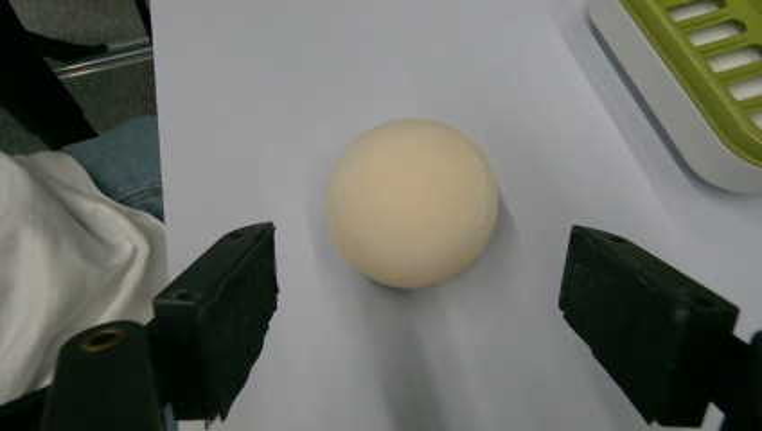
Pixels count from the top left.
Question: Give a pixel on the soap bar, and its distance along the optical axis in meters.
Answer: 410,202, 0.139 m

